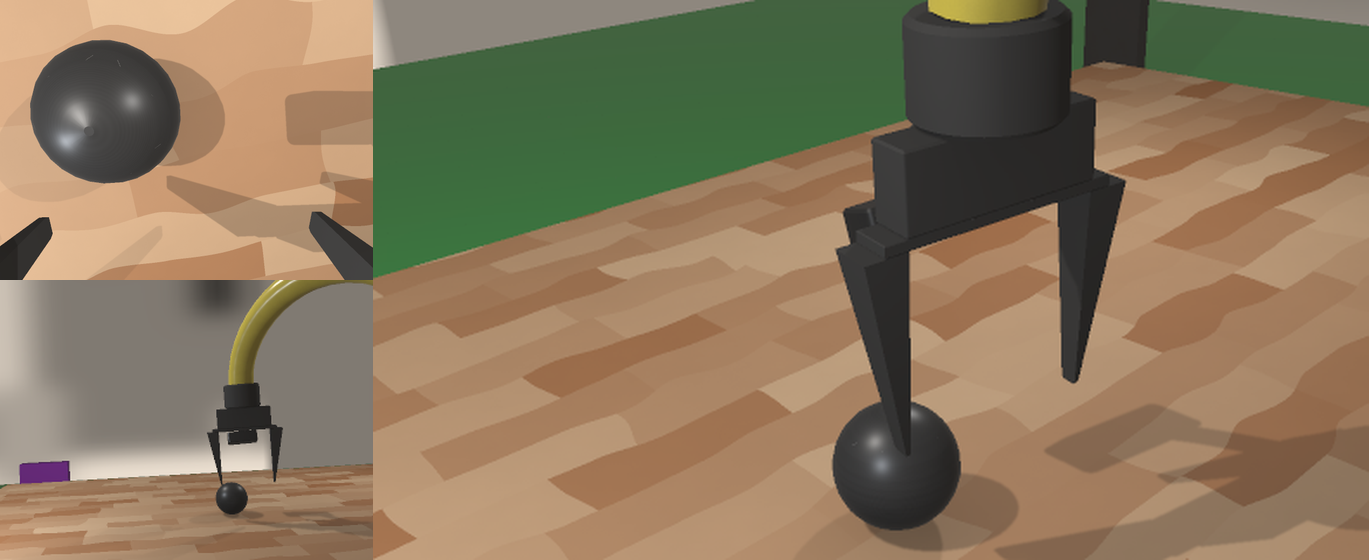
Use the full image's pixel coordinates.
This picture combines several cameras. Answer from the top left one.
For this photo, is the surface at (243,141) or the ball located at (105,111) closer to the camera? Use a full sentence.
Comparing the surface at (243,141) and the ball located at (105,111), the smaller distance from the camera belongs to the ball located at (105,111).
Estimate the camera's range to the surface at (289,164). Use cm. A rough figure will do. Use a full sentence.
Looking through the camera, the surface at (289,164) is about 17 cm away.
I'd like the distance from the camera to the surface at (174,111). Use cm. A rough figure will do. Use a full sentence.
Looking through the camera, the surface at (174,111) is about 10 cm away.
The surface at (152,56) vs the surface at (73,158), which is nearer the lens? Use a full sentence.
In the depth comparison of the surface at (152,56) and the surface at (73,158), the closer one is the surface at (73,158).
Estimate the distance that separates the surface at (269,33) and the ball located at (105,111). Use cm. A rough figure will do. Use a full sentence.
Measured point to point, the surface at (269,33) and the ball located at (105,111) are 12 cm apart.
